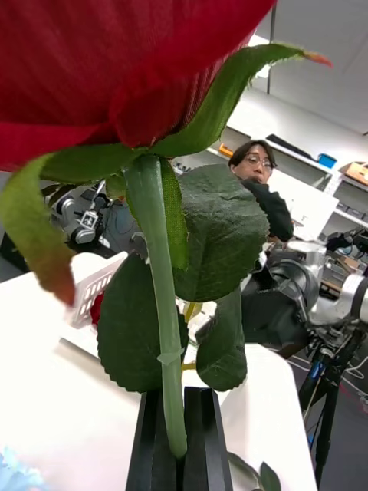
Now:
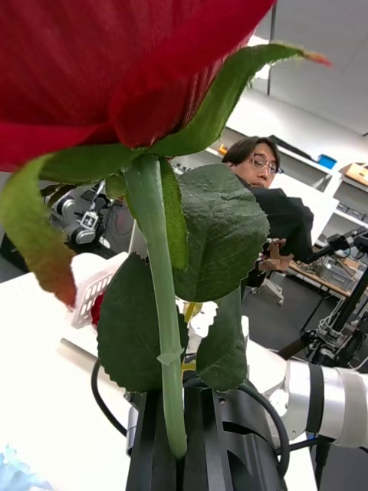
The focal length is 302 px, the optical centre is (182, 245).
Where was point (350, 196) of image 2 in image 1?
[350, 195]
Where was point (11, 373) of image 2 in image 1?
[10, 373]
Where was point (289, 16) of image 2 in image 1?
[289, 15]
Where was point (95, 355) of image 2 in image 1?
[95, 355]
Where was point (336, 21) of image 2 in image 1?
[337, 20]
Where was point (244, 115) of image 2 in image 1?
[244, 114]
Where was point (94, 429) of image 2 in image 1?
[93, 429]
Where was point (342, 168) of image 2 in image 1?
[342, 167]
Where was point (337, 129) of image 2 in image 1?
[337, 128]
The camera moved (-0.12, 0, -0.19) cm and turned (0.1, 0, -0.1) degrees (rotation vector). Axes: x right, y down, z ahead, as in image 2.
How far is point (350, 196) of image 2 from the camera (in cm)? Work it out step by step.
In image 1: (350, 195)
Lens distortion: small
Without the rotation = (350, 195) rotated by (-0.1, 0, 0.1) degrees = (350, 196)
Shift in x = 350 - 350 = 0 px, too small to triangulate
Depth ~ 450.3 cm
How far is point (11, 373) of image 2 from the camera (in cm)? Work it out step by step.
In image 1: (10, 373)
Lens distortion: small
Without the rotation = (10, 373) rotated by (-0.1, 0, 0.1) degrees = (10, 373)
Shift in x = 10 - 11 = -1 px, too small to triangulate
Depth ~ 46.4 cm
